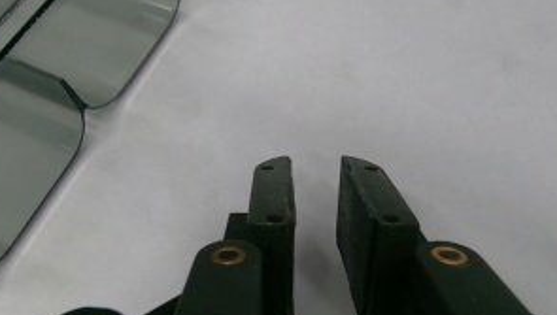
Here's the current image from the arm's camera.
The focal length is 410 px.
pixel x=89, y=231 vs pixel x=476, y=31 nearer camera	pixel x=89, y=231
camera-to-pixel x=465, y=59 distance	15 cm
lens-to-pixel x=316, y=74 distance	14 cm
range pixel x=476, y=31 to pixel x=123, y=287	15 cm
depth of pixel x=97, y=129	14 cm
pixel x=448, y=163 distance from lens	13 cm
